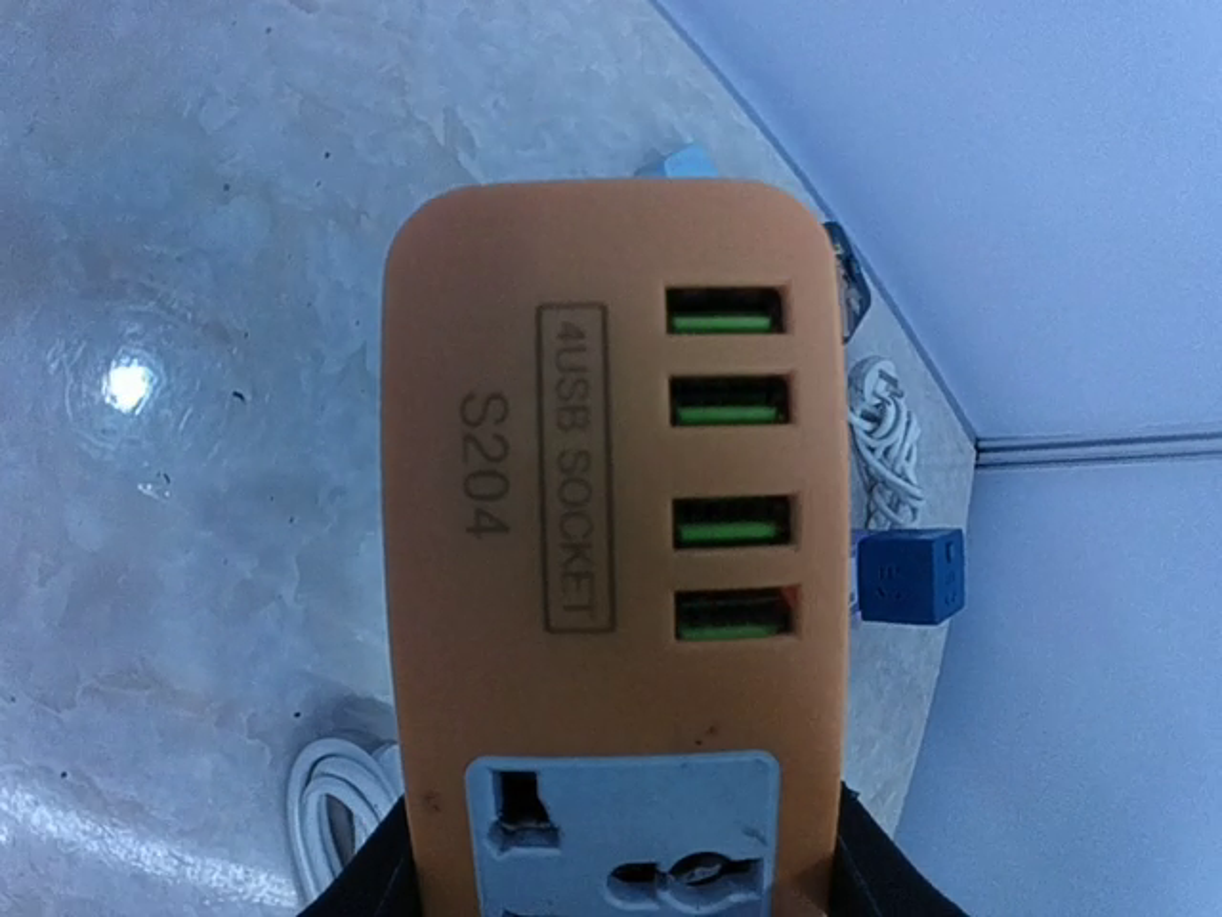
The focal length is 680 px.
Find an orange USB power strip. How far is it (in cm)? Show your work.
Position in the image: (611, 537)
Edge pixels: (386, 555), (848, 543)
Size in the image = √((848 - 386)² + (555 - 543)²) = 462 px
Physical size ≈ 4.7 cm
Depth = focal length · physical size / size in the image = 680 · 4.7 / 462 = 6.9 cm
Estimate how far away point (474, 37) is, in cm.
29.2
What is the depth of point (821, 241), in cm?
6.6
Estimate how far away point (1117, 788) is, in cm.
48.9
